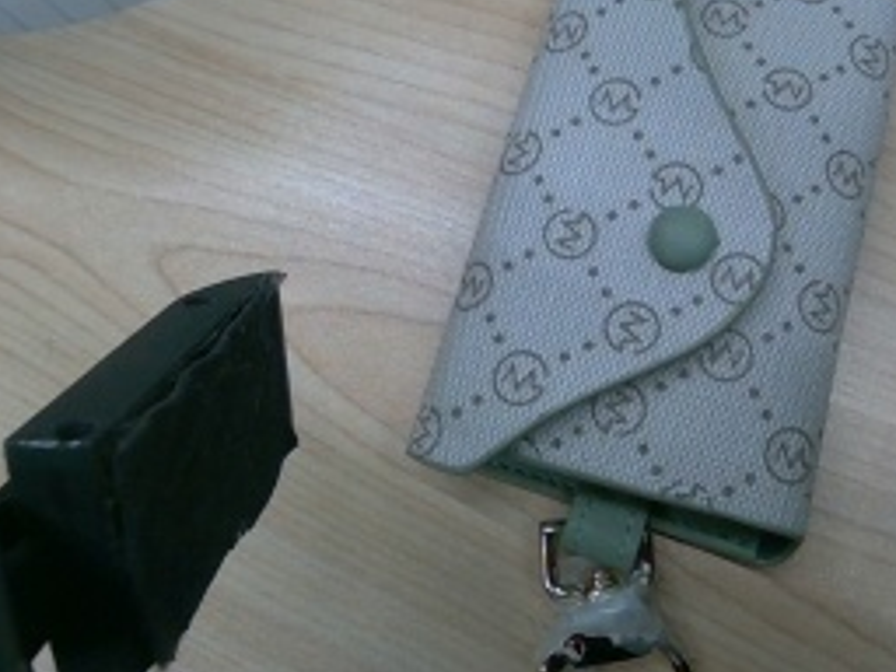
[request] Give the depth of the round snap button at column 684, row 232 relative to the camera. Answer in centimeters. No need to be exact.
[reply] 12
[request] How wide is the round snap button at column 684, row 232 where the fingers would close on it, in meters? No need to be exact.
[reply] 0.01
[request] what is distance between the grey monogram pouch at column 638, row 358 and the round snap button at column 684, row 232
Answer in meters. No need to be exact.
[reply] 0.02
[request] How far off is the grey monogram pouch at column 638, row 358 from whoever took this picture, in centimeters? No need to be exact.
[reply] 11
